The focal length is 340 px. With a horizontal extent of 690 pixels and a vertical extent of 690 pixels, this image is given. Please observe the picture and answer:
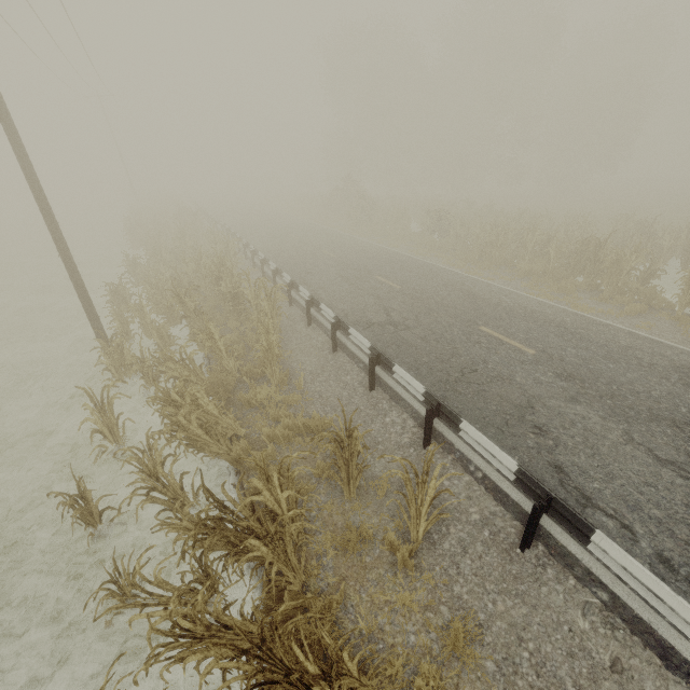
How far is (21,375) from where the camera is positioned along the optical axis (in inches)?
406

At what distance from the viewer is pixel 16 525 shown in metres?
6.05

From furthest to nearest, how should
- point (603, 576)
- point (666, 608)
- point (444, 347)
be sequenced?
point (444, 347)
point (603, 576)
point (666, 608)

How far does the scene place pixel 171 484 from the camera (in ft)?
16.9

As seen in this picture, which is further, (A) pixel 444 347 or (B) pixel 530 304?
(B) pixel 530 304

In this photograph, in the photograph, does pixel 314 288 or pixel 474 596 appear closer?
pixel 474 596

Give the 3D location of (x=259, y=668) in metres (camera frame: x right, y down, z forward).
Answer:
(-0.65, 2.47, 2.63)

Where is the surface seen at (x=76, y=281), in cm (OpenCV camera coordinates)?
(-778, -183, 998)

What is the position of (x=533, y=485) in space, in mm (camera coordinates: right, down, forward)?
(2426, 1814, 4449)

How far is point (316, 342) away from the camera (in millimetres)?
10039

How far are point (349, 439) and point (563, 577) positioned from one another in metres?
3.08

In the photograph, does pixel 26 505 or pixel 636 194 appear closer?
pixel 26 505

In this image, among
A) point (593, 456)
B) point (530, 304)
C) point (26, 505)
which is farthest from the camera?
point (530, 304)

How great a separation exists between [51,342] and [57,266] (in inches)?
532

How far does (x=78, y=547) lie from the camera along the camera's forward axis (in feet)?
18.6

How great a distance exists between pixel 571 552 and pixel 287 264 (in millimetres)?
15409

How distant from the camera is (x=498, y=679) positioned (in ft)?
11.3

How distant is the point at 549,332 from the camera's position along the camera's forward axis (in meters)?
9.48

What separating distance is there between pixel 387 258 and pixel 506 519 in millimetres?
14245

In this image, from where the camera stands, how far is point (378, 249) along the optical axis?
1930 cm
